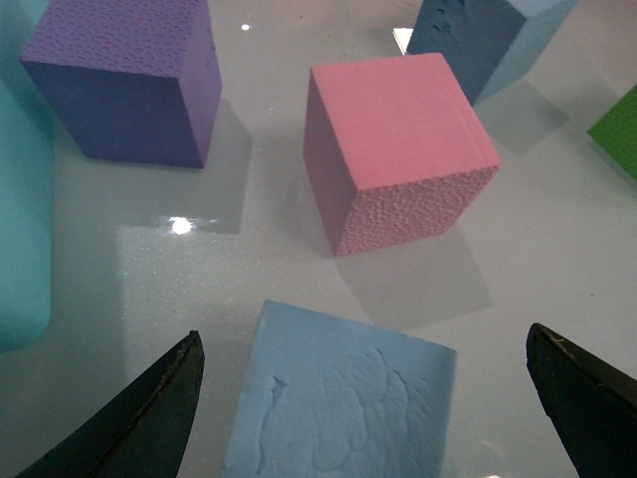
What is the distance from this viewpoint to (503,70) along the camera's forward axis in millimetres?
225

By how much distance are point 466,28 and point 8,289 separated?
0.795 feet

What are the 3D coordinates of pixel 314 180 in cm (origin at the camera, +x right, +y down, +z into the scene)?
(-0.2, -3.2, 19.8)

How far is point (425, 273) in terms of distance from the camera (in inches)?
7.68

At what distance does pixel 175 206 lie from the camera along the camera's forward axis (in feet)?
0.65

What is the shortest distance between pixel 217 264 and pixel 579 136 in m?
0.23

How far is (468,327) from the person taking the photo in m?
0.18

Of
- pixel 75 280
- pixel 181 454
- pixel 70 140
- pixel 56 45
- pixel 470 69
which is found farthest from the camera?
pixel 470 69

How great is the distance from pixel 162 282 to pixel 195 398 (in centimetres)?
9.6

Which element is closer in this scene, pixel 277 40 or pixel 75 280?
pixel 75 280

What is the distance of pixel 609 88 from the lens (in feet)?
0.89

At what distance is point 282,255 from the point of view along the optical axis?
0.19 m

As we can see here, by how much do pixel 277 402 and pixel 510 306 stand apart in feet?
0.45

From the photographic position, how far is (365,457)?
0.330 ft

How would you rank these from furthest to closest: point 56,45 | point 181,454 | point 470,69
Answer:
point 470,69, point 56,45, point 181,454

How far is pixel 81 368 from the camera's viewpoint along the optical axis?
0.16m

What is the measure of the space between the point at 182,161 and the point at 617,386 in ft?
0.62

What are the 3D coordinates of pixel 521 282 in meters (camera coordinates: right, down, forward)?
(0.102, 0.019, 0.199)

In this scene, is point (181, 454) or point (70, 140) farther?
point (70, 140)

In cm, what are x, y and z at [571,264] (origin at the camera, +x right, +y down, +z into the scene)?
(13.3, 1.0, 20.7)

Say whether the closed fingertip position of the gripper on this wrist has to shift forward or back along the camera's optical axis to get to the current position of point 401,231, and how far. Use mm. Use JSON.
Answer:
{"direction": "forward", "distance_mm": 80}

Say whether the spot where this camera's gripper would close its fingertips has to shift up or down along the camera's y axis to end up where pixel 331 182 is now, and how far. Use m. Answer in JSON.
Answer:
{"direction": "up", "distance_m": 0.047}

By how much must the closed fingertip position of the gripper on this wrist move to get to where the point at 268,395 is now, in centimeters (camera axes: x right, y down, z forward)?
(-2.2, 1.8, 0.2)

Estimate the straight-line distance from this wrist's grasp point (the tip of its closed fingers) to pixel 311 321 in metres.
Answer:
0.02

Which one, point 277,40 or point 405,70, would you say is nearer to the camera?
point 405,70

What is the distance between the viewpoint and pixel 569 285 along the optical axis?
201 mm

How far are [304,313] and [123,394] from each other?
52mm
